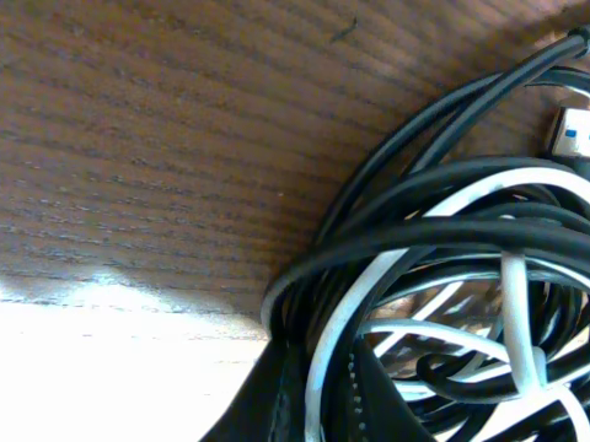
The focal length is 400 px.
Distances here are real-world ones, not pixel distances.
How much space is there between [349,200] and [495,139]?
0.044 meters

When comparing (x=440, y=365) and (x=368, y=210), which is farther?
(x=440, y=365)

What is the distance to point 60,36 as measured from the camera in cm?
6.2

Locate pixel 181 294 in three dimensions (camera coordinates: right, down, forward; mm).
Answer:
(-25, 16, 91)

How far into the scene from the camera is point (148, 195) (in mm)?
78

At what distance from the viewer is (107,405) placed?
0.099 meters

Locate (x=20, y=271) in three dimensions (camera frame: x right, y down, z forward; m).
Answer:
(-0.051, 0.009, 0.076)

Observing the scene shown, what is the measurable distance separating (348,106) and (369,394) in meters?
0.055

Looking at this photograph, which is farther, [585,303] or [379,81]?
[585,303]

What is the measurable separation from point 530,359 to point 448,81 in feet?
0.197

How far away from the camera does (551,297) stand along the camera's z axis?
104mm

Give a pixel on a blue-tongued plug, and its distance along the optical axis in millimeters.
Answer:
(577, 131), 100 millimeters

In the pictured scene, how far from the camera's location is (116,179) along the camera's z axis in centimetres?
7.4

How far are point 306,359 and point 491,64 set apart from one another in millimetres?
78

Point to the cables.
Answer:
(479,283)

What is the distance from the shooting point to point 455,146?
95 mm

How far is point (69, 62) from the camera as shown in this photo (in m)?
0.064

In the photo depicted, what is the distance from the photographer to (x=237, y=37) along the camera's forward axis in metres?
0.070

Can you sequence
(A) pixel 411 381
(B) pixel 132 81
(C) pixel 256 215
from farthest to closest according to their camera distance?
(A) pixel 411 381 → (C) pixel 256 215 → (B) pixel 132 81
